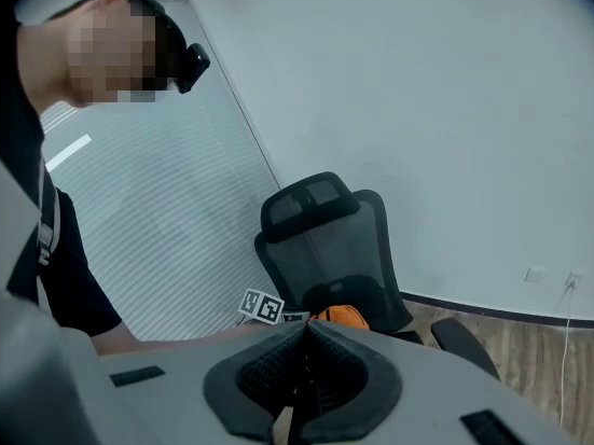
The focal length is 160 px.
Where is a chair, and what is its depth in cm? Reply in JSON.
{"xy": [321, 237], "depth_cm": 60.7}
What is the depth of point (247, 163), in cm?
64.0
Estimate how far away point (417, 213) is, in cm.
65.2
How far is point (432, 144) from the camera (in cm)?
46.4
